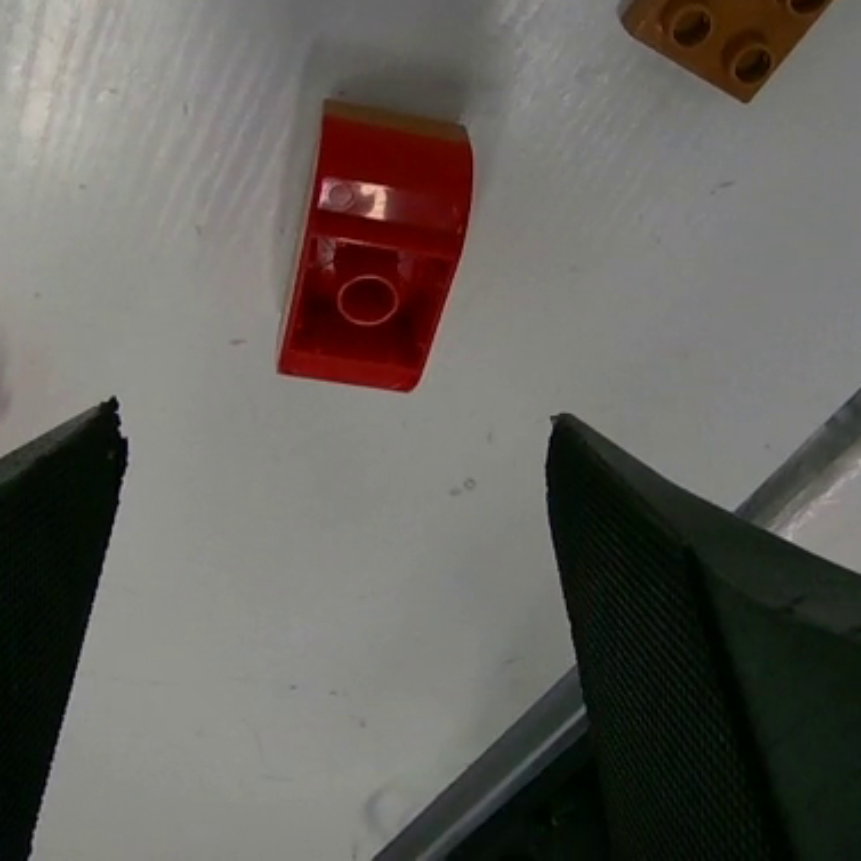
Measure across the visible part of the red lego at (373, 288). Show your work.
Physical size: about 6.1 cm
Edges: (356, 384), (405, 117)
Size in pixels = sqrt((405 - 356)^2 + (384 - 117)^2) = 271 px
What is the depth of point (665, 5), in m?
0.17
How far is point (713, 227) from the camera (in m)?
0.21
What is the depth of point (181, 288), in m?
0.22
